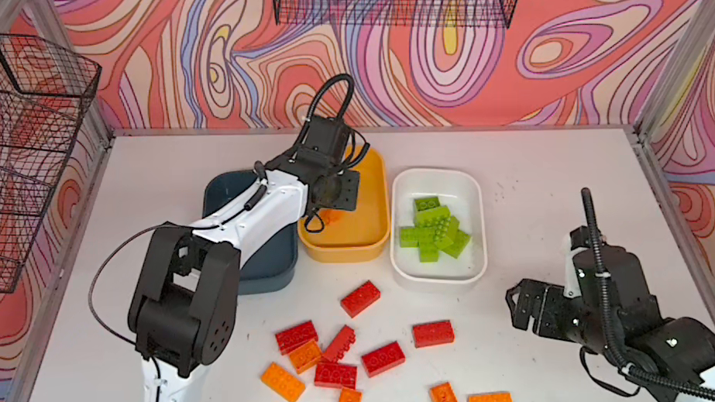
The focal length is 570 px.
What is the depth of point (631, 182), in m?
1.181
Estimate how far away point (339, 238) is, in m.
1.011
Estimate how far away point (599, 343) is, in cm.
63.4
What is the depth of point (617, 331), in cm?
59.0
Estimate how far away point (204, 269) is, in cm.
55.7
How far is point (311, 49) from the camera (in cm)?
113.5
